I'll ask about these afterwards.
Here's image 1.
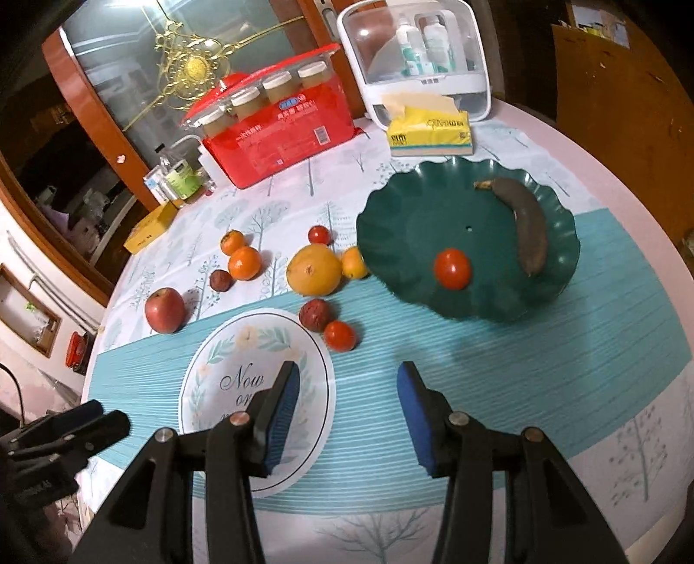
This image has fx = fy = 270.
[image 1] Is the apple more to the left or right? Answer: Left.
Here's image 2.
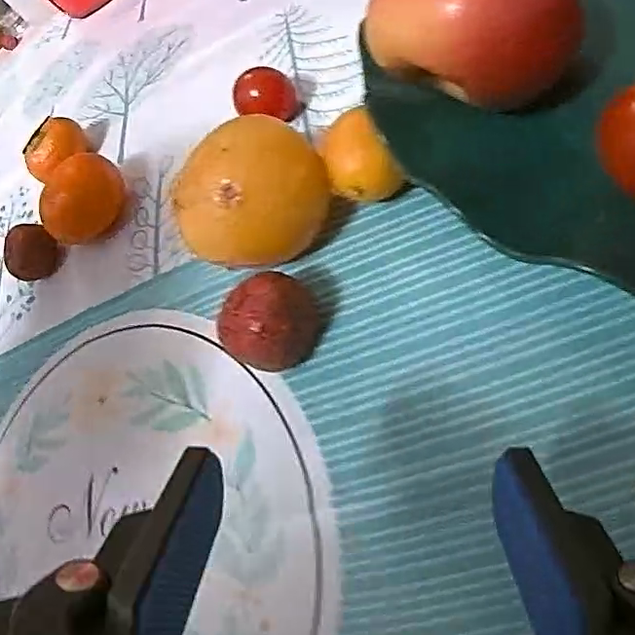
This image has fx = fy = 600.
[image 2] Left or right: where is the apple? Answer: Right.
